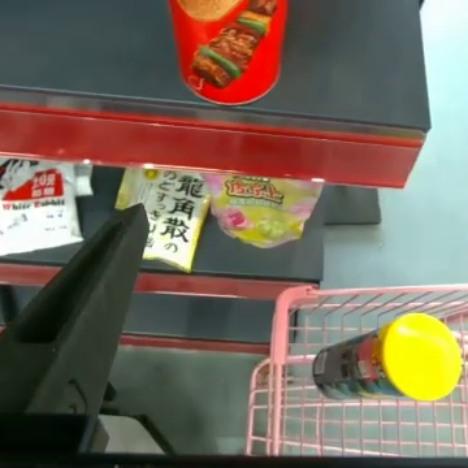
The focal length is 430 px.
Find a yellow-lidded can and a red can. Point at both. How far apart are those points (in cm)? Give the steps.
Yellow-lidded can: at (401, 362), depth ≈ 33.9 cm
Red can: at (228, 30), depth ≈ 20.2 cm
Offset in the image plane ≈ 23.0 cm
Depth offset = 33.9 − 20.2 = 13.7 cm
Distance = √(offset in the image plane² + depth offset²) = √(23.0² + 13.7²) = 26.8 cm
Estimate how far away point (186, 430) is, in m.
1.042
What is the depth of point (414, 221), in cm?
131.2
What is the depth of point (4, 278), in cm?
67.7
